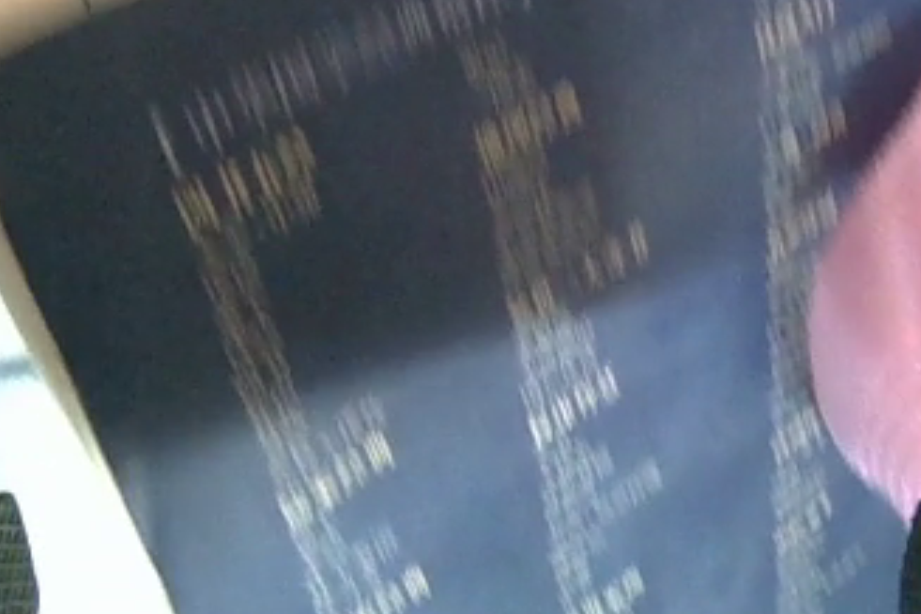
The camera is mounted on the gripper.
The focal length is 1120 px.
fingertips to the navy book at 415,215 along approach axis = 0.6 in
